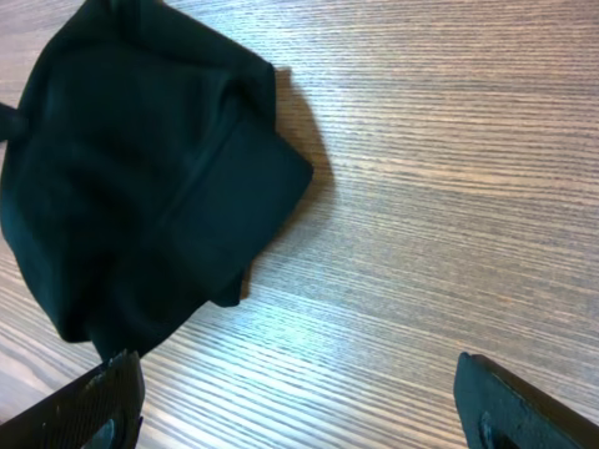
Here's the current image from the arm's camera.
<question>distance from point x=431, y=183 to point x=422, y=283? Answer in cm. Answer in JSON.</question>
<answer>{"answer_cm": 5.7}</answer>
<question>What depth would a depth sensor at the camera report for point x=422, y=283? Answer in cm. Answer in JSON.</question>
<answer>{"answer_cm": 23.0}</answer>
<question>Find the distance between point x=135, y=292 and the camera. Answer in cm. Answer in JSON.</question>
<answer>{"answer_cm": 30.7}</answer>
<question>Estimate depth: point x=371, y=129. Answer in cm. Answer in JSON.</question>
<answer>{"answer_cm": 22.9}</answer>
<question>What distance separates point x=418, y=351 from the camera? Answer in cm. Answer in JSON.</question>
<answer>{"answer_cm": 23.7}</answer>
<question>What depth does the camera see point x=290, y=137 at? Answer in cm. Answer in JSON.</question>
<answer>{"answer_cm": 25.4}</answer>
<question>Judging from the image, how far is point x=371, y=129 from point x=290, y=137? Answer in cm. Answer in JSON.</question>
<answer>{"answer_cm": 5.3}</answer>
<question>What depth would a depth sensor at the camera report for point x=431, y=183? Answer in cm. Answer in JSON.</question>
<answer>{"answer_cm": 21.9}</answer>
